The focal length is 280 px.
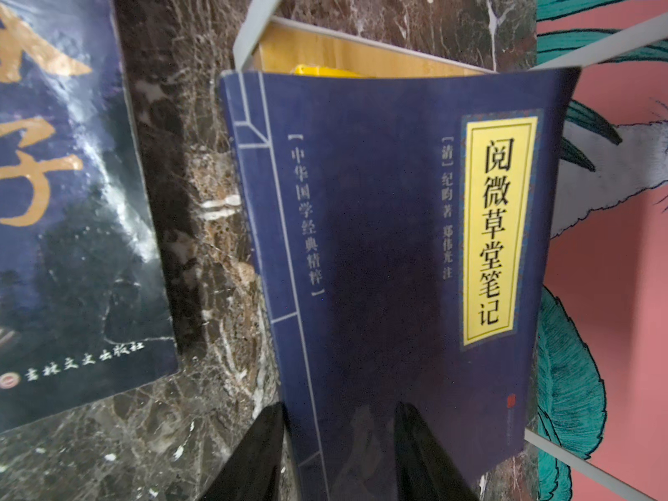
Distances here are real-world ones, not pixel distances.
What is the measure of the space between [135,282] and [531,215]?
17.4 cm

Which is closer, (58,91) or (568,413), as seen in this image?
(58,91)

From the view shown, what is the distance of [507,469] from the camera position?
0.34 m

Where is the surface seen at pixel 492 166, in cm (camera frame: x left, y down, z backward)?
(-6.5, -3.2, -11.7)

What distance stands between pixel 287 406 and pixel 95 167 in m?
0.11

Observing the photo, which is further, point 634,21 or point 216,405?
point 634,21

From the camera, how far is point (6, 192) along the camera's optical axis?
97mm

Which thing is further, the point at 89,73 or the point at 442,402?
the point at 442,402

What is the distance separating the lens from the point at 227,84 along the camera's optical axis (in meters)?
0.08

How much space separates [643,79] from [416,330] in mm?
337

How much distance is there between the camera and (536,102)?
0.11 meters

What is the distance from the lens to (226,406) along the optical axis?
0.16m

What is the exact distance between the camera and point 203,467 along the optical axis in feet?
0.49

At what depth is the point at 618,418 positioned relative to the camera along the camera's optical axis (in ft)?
1.04

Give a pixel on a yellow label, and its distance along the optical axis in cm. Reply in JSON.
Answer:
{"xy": [491, 230], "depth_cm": 12.5}

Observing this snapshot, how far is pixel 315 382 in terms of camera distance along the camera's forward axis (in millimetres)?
98

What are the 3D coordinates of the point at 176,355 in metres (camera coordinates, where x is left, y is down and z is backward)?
(0.070, 0.044, -0.125)

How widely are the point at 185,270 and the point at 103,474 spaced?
0.310 feet
